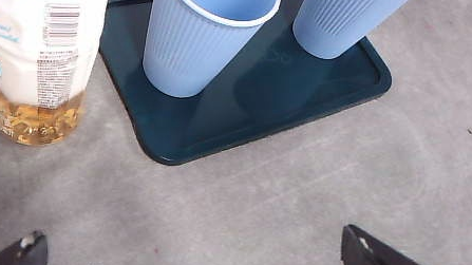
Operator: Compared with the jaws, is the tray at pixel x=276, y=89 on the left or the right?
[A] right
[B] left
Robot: A
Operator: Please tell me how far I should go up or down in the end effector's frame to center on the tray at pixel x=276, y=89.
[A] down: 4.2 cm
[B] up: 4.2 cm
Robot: A
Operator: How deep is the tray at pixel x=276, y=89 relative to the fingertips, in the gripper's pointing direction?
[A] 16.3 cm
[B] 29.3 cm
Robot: B
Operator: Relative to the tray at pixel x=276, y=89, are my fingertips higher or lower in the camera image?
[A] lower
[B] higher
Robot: A
